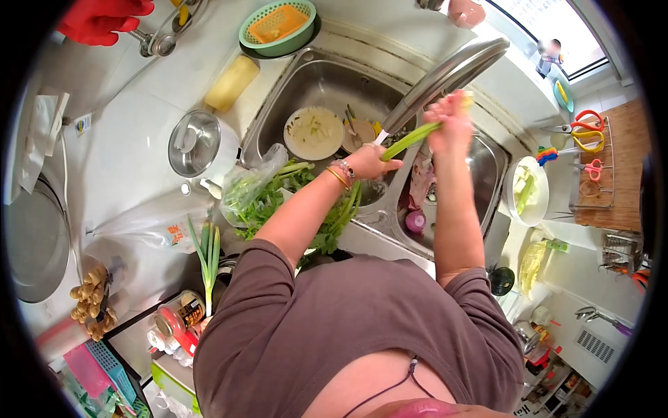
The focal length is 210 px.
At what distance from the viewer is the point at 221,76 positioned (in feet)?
1.53

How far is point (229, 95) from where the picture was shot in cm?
49.1

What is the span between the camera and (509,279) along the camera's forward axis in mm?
447

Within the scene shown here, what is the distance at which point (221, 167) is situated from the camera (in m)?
0.54

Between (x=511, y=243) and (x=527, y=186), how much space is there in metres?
0.20

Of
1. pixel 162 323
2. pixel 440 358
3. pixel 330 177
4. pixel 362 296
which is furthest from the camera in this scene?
pixel 162 323

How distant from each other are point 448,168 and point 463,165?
2.8 centimetres

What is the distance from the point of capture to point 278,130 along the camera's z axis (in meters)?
0.62

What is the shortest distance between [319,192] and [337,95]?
1.664ft

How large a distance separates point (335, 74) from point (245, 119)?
0.38 metres

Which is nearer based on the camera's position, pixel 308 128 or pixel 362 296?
pixel 362 296

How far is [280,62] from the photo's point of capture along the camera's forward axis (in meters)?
0.52

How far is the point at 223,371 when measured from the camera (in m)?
0.13

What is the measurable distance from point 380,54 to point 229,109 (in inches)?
18.85

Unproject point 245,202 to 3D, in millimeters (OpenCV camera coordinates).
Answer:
(-208, -5, 503)

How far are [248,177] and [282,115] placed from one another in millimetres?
250

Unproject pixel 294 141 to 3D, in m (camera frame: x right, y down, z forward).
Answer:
(-0.112, -0.200, 0.655)

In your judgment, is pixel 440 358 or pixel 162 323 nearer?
pixel 440 358

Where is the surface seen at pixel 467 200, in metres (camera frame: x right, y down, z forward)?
(0.224, -0.008, 0.294)

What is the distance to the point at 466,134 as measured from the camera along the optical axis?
27.6cm

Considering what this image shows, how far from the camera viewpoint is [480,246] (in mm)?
294

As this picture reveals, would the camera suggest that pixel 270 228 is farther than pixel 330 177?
No

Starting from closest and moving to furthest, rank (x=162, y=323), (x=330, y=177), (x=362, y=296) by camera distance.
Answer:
(x=362, y=296), (x=330, y=177), (x=162, y=323)
